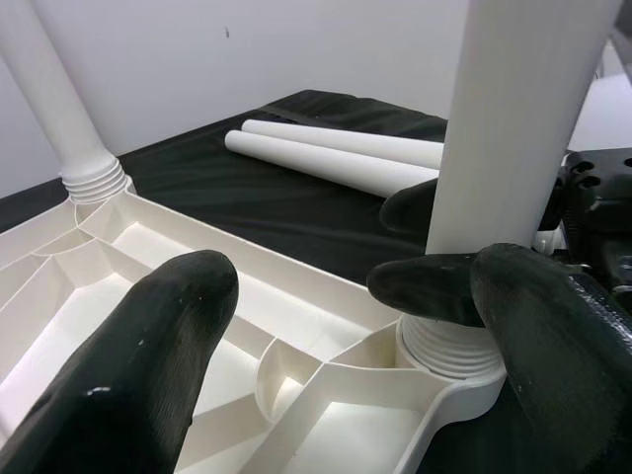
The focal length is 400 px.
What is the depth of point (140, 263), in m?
0.280
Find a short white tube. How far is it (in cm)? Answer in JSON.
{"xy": [371, 175], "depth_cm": 33.2}
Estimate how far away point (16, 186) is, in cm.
45.7
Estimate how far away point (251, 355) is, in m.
0.217
